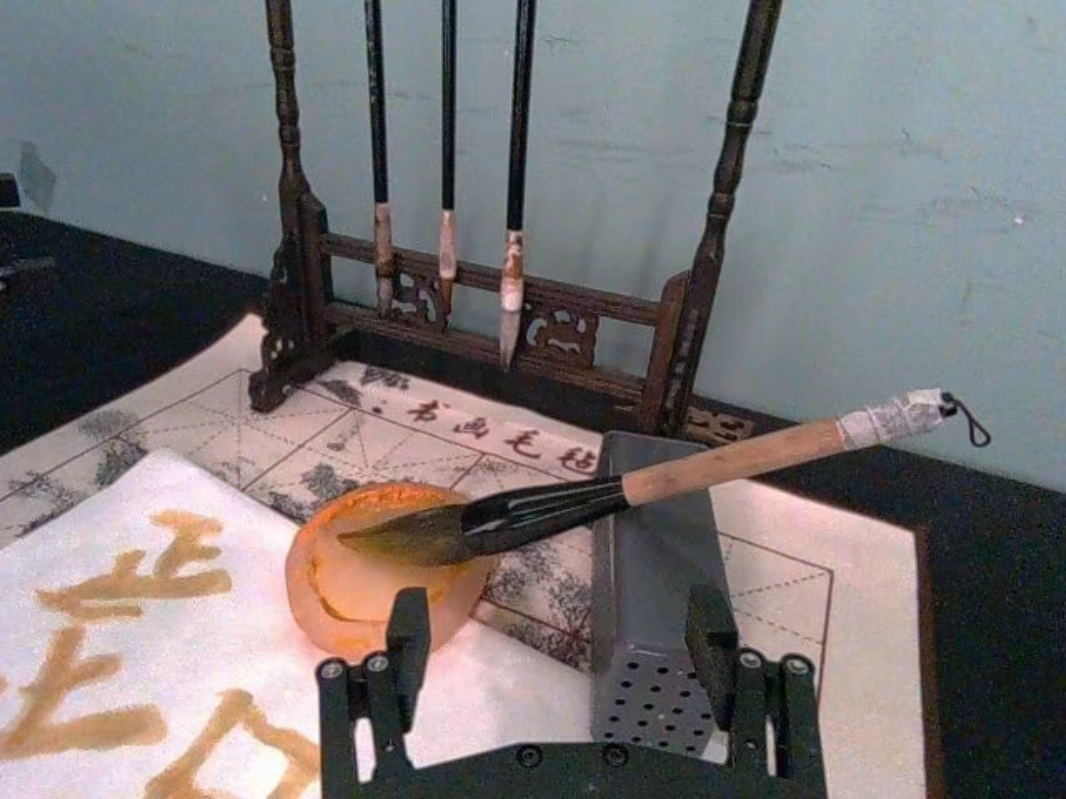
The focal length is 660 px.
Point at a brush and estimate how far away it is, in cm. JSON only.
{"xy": [450, 533], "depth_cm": 27.9}
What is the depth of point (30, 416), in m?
0.415
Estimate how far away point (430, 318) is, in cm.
41.7
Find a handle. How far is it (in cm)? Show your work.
Pixel: (908, 415)
Edge pixels: (626, 493), (948, 403)
Apparent size = √((948 - 626)² + (493 - 403)²) = 334 px
Physical size ≈ 11.4 cm
Depth = focal length · physical size / apparent size = 660 · 11.4 / 334 = 22.5 cm
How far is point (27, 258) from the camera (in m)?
0.649
